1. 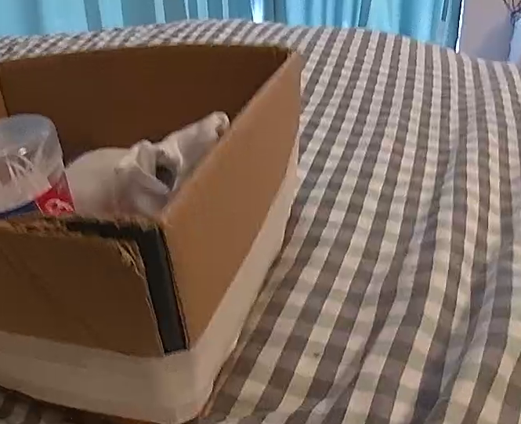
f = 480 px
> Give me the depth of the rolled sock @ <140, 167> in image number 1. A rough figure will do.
24 cm
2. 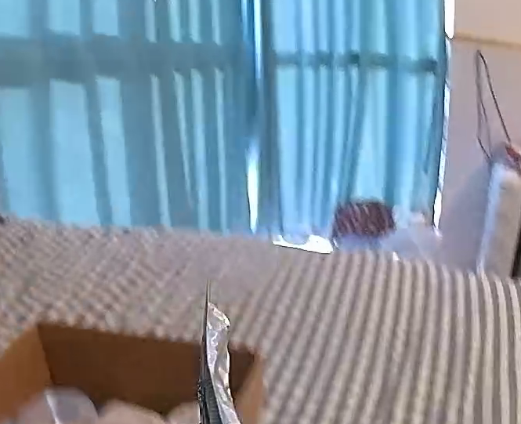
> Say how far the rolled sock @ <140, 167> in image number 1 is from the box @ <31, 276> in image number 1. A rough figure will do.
12 cm
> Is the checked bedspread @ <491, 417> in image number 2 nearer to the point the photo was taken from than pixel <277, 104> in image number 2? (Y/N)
Y
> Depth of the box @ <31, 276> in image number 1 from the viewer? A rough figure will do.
13 cm
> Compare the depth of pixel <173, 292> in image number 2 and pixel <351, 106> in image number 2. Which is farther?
Pixel <351, 106> in image number 2
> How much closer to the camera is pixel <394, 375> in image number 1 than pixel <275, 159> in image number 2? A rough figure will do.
220 cm
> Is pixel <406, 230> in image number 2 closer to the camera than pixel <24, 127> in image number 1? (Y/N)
N
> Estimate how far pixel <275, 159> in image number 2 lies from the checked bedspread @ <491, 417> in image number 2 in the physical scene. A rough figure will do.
208 cm
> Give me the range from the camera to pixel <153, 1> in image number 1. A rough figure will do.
136 cm
